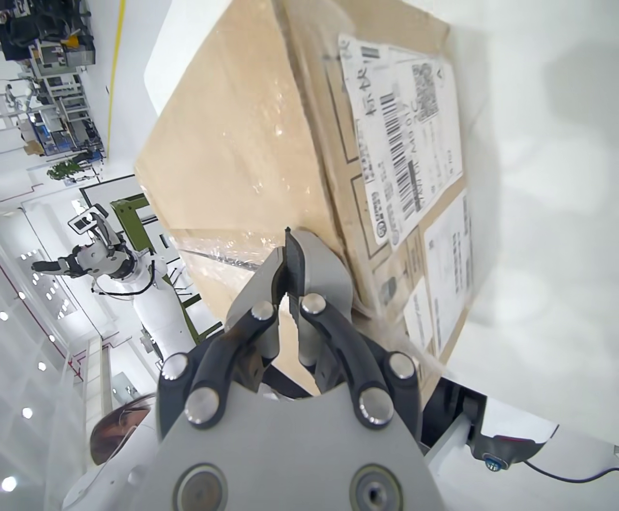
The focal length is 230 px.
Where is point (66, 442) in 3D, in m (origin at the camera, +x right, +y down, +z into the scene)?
(-4.137, 3.511, 3.594)

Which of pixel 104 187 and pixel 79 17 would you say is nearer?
pixel 104 187

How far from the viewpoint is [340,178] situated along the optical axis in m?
0.092

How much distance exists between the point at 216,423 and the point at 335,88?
0.110 m

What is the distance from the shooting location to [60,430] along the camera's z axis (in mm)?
3634

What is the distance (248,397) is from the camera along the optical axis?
0.187 feet

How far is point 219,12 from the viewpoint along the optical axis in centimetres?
27.8

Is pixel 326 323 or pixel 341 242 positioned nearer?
pixel 326 323

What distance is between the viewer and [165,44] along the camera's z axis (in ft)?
1.334

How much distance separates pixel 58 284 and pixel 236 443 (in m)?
7.115

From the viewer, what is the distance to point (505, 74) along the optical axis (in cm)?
13.2

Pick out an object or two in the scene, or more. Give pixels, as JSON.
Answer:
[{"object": "cardboard box", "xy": [233, 131]}]

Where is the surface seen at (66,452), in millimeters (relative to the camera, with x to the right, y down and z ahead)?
(-4023, 3586, 3437)

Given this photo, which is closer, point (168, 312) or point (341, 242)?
point (341, 242)

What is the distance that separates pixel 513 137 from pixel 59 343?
7.485 m

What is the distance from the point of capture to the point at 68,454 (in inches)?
136.17

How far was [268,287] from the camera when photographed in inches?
3.68

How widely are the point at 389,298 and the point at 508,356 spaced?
0.704 feet
